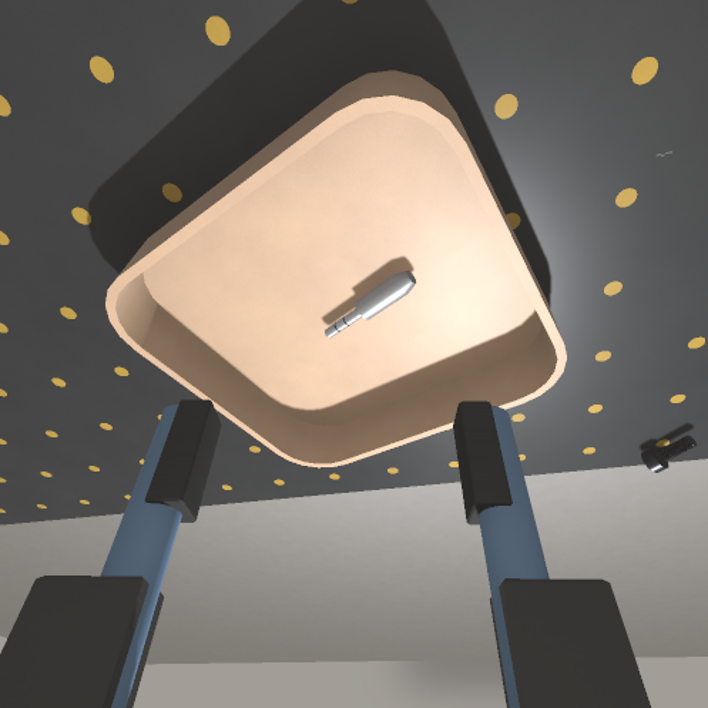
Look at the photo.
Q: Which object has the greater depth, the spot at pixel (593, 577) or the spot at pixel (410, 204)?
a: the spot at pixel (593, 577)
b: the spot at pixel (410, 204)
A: a
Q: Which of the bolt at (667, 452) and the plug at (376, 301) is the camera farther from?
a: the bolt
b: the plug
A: a
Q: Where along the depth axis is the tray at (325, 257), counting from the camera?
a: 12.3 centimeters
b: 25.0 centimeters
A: b
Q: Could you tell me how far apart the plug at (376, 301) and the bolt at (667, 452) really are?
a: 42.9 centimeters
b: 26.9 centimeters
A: b
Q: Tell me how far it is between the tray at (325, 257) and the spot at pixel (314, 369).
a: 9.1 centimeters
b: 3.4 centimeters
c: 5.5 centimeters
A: a
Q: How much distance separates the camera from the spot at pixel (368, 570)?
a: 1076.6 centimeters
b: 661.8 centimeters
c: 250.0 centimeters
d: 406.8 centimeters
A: c
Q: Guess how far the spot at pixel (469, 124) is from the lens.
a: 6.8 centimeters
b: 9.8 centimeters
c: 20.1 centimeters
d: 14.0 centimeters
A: c
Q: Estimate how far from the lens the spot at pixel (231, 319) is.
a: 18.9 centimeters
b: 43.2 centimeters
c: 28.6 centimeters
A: c
